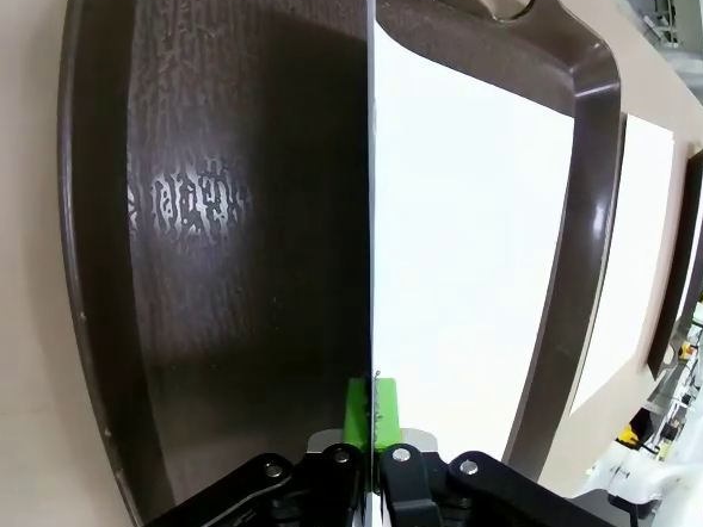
Determine whether the point at (470, 377) is positioned farther from the camera than the point at (394, 341). Return a boolean.
true
Measure the straight-line distance from the point at (177, 93) to the point at (470, 377). Roughly is fine.
0.21 metres
Give me the depth of the point at (489, 6). Roughly is fine.
0.17 metres
